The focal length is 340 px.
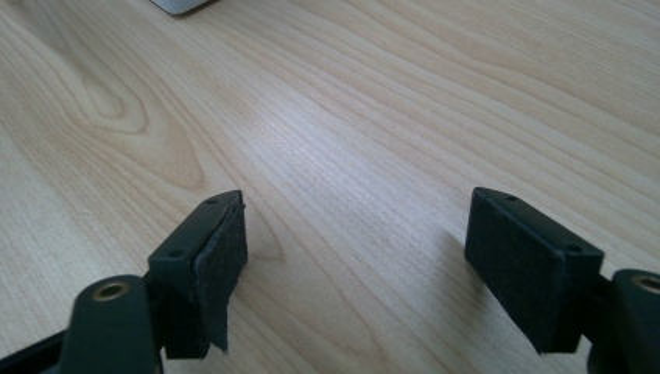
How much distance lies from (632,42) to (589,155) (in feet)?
0.253

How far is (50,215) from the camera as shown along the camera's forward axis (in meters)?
0.112

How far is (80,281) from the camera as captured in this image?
0.101m

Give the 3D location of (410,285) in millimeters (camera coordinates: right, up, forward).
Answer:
(24, -29, 100)

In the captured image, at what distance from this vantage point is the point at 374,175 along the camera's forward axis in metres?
0.119

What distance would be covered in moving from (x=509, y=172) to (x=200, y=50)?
139 millimetres

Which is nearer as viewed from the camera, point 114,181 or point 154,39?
point 114,181

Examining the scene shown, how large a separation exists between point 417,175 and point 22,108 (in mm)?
158

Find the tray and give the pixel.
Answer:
[182,5]

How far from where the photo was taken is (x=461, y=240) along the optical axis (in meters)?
0.107

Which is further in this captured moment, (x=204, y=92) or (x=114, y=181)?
(x=204, y=92)

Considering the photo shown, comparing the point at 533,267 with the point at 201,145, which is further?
the point at 201,145

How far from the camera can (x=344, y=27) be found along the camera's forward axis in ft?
0.528

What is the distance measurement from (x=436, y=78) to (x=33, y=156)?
0.524 feet

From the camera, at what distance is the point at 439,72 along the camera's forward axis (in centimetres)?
14.6

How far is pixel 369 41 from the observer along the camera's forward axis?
15.6cm

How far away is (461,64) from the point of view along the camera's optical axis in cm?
14.8

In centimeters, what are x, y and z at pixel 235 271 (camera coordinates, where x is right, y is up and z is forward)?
(-2.2, -2.0, 8.0)
